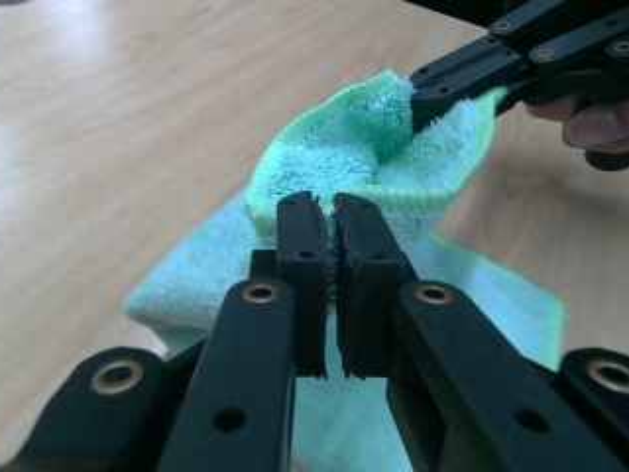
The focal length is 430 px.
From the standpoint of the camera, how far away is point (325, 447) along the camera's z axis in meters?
0.145

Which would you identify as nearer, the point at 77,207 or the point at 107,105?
the point at 77,207

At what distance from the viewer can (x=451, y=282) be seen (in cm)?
20.1

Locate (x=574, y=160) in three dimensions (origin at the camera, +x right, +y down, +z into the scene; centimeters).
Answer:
(17.1, -5.0, 28.7)

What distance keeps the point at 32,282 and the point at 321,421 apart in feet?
0.425

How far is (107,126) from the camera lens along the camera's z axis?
0.787 ft

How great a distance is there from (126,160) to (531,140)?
10.20 inches

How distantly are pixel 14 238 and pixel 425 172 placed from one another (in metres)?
0.176

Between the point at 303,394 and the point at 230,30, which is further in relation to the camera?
the point at 230,30

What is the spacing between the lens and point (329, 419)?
15.0 centimetres

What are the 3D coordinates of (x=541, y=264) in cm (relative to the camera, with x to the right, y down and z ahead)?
(11.4, 1.4, 22.0)

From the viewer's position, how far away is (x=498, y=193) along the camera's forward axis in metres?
0.252

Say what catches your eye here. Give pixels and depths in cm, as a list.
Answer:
- cloth (341, 164): 13.1 cm

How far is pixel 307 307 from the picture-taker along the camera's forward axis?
0.280 ft

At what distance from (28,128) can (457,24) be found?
37.4 centimetres

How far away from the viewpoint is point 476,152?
0.447 feet

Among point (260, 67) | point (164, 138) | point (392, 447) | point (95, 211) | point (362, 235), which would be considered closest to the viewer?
point (362, 235)

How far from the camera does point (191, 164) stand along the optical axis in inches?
9.05
